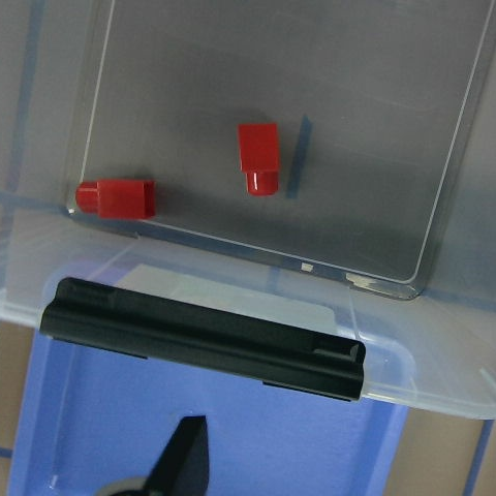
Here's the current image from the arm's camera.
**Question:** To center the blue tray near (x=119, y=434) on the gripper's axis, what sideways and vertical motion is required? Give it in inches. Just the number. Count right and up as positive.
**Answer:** -8.0, -5.9

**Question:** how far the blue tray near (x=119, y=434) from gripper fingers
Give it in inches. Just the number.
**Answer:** 14.8

